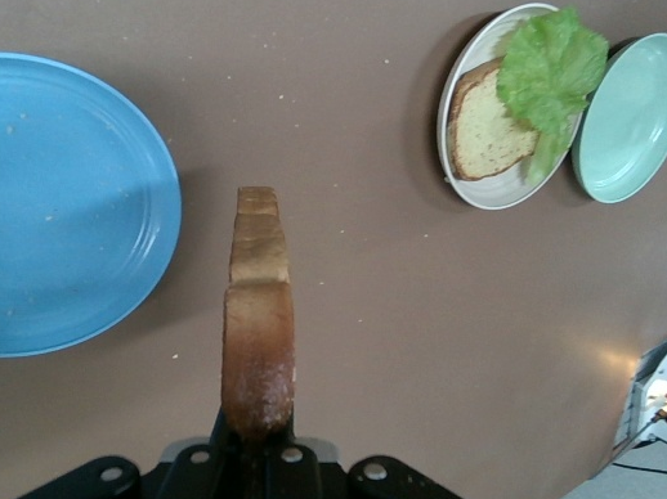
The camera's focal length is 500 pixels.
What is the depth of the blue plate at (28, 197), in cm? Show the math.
Physical span ≈ 19.7 cm
Edge pixels: (26, 55), (26, 354)
Span in the image = 354 - 55 = 299 px
Distance from the camera = focal length · physical span / span in the image = 500 · 19.7 / 299 = 32.9 cm
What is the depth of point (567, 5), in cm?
50.4
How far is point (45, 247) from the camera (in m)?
0.339
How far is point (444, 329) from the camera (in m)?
0.591
